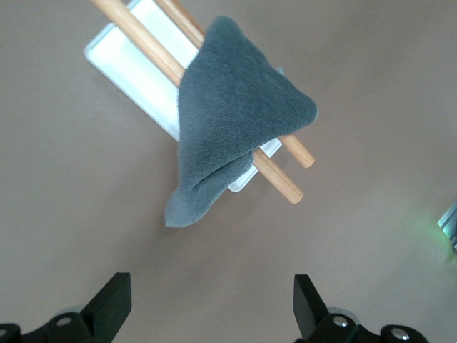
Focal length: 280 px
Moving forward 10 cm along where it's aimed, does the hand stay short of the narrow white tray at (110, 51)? Yes.
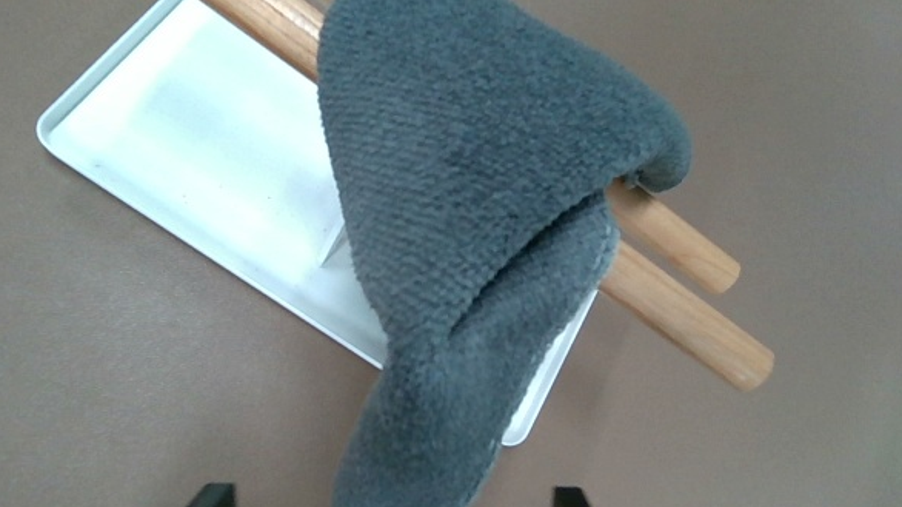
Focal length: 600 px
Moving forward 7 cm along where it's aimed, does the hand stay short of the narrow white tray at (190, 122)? Yes.
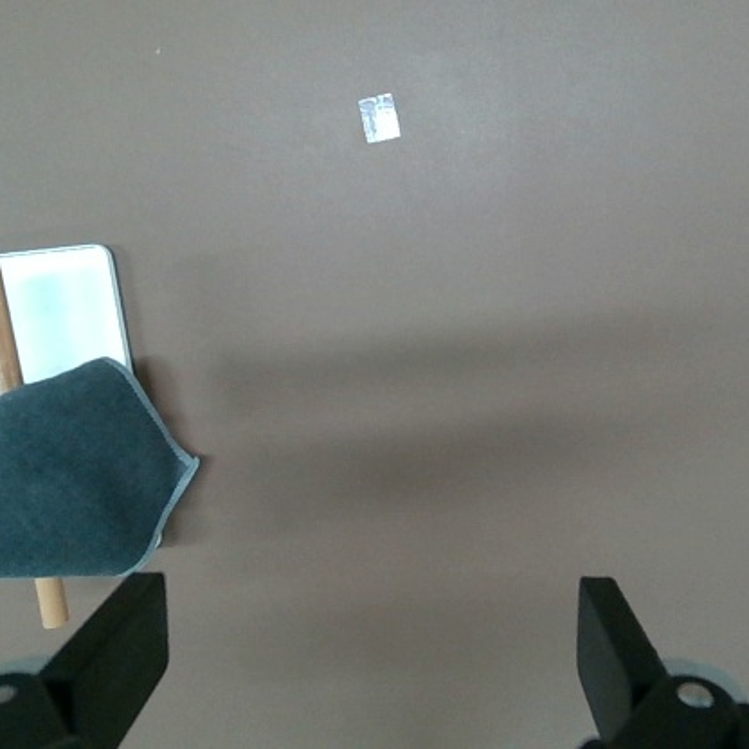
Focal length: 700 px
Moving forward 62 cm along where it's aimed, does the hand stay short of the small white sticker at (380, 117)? No.
